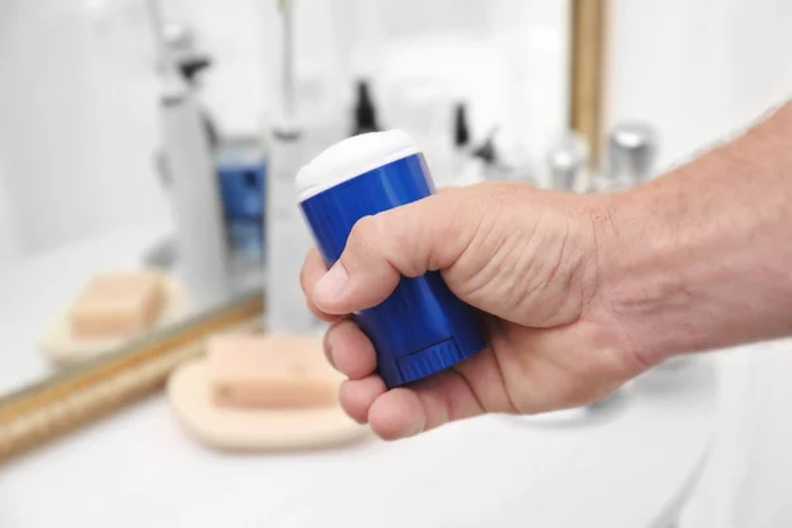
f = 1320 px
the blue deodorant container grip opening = 0.060m
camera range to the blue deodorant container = 0.631m
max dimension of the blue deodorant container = 0.117m
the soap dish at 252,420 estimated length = 0.116m
